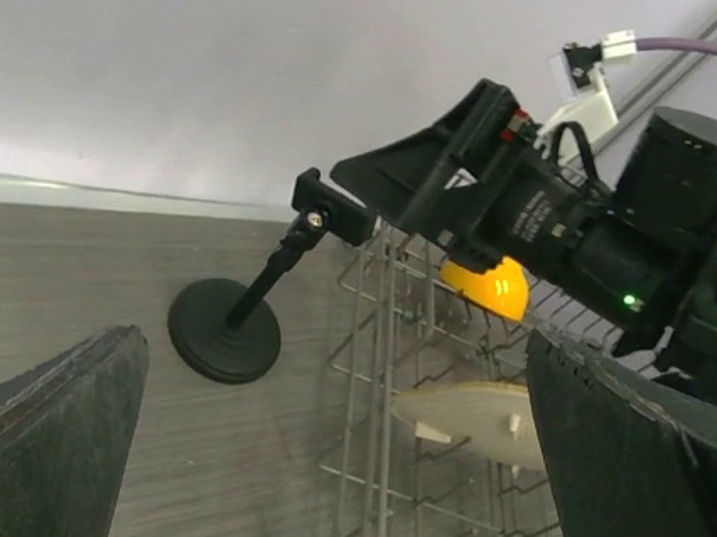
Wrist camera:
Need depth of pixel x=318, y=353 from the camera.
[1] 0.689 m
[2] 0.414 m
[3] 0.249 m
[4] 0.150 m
[1] 0.689 m
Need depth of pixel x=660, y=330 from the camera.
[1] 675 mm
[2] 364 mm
[2] 364 mm
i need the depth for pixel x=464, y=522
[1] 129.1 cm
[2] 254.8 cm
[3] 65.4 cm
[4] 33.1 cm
[3] 65.4 cm
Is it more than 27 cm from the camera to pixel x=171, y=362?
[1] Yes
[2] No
[1] Yes
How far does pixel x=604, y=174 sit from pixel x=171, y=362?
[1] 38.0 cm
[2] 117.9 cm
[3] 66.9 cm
[3] 66.9 cm
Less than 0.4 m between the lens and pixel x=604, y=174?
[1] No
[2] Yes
[1] No
